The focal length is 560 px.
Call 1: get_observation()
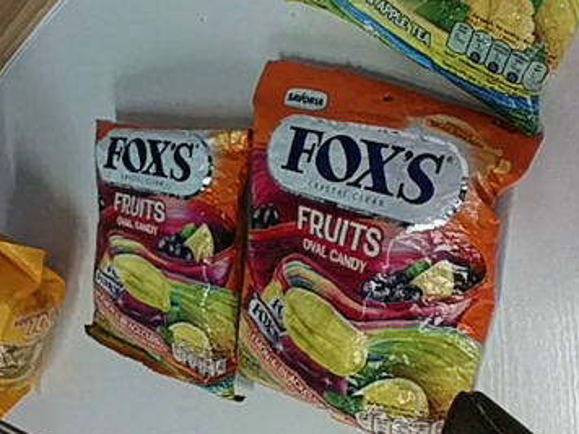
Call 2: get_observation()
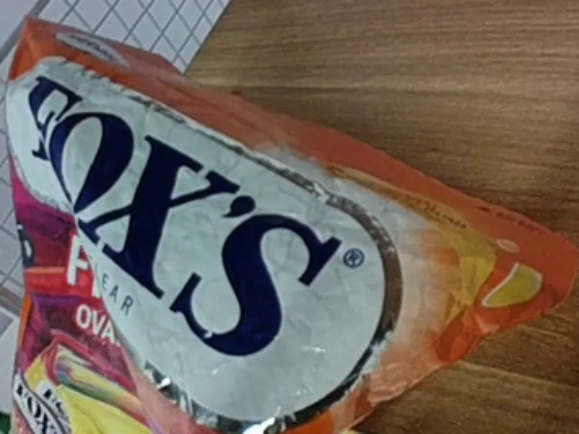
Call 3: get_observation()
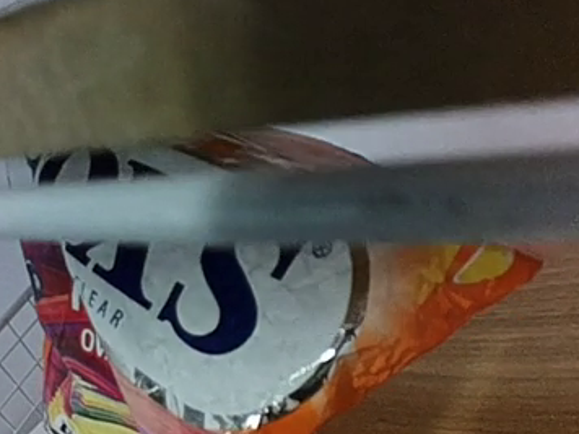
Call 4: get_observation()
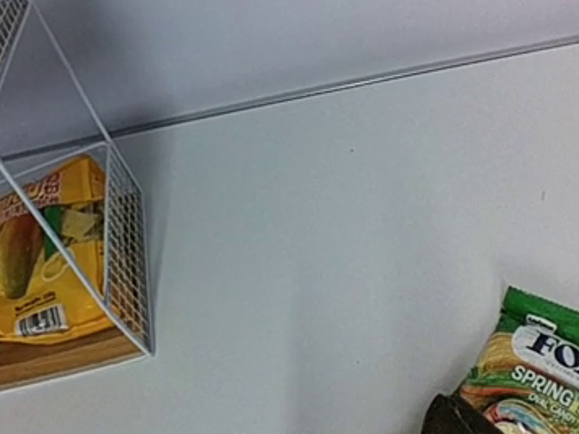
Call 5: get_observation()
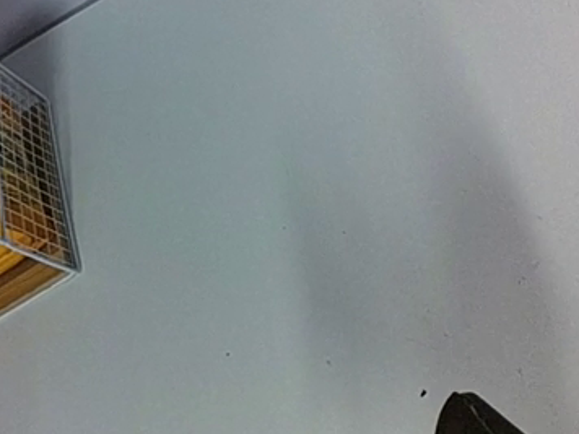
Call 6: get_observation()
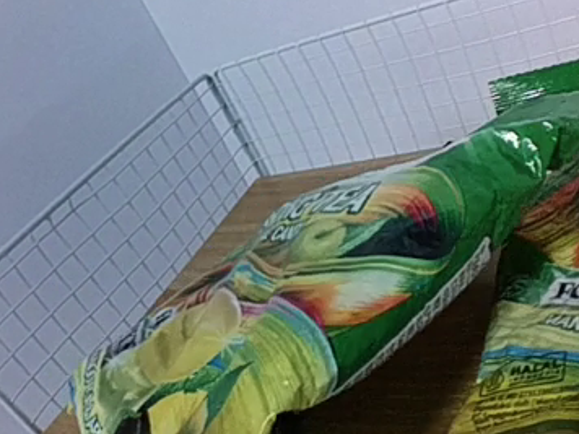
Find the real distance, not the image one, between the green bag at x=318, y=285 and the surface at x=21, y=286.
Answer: 5.9 inches
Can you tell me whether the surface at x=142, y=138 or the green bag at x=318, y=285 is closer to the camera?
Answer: the green bag at x=318, y=285
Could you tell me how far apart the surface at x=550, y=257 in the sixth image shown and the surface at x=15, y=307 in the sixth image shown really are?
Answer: 7.5 inches
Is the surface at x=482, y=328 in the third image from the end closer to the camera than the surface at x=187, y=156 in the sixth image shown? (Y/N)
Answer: N
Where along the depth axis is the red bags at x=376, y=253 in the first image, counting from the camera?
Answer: 8.3 inches
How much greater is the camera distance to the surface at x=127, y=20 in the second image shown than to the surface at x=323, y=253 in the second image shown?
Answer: 5.0 inches
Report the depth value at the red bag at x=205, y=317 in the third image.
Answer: 3.0 inches
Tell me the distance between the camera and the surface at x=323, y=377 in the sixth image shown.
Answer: 3.7 inches
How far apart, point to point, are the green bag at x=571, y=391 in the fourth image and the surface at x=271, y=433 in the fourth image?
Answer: 8.1 inches
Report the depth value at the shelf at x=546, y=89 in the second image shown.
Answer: 5.7 inches
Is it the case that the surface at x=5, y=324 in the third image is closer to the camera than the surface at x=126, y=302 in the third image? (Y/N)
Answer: N
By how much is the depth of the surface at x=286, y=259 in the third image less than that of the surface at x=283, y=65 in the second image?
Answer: 4.9 inches
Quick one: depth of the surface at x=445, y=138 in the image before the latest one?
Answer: 13.5 inches
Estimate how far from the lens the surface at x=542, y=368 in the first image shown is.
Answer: 8.4 inches
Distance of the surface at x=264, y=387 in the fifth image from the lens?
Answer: 13.1 inches
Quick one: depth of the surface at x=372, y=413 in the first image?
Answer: 9.0 inches
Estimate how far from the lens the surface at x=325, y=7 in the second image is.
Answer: 8.2 inches
